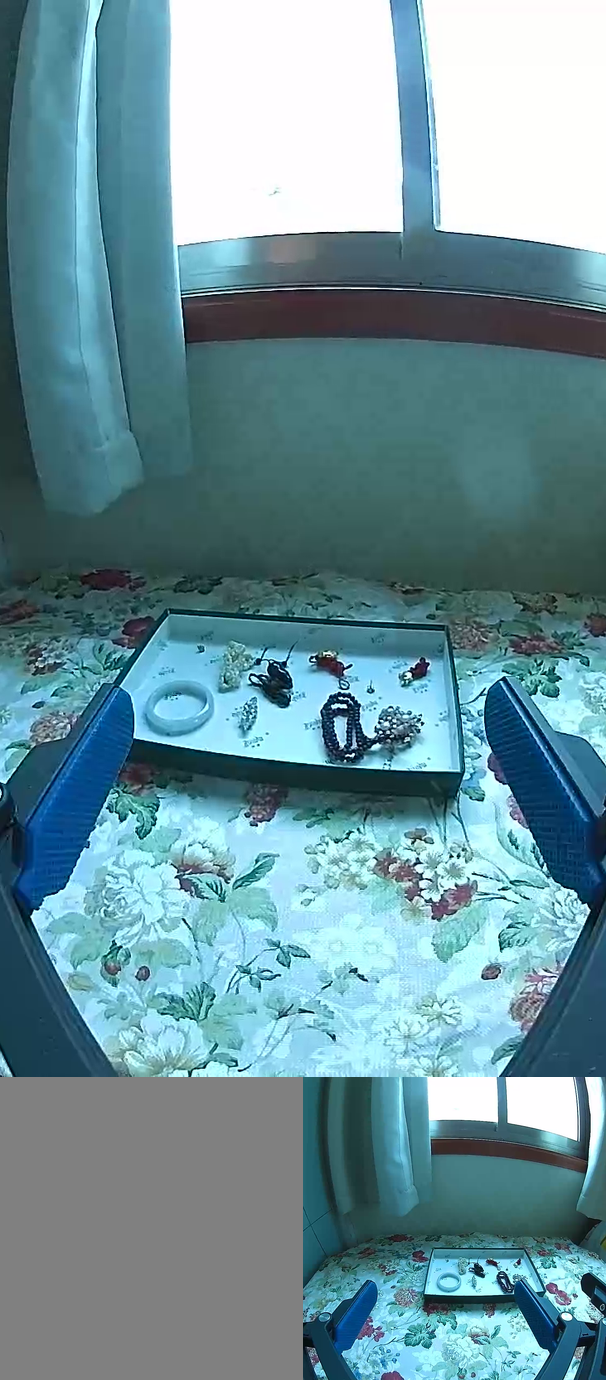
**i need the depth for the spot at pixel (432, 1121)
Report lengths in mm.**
698 mm

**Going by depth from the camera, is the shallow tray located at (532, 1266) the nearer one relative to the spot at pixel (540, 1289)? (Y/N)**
N

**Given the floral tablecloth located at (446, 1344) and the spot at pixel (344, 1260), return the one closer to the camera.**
The floral tablecloth located at (446, 1344)

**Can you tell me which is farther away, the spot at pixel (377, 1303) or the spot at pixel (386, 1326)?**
The spot at pixel (377, 1303)

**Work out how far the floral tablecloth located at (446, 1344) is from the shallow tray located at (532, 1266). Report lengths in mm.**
350 mm

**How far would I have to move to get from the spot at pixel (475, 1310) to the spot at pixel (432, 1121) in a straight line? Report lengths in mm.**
815 mm

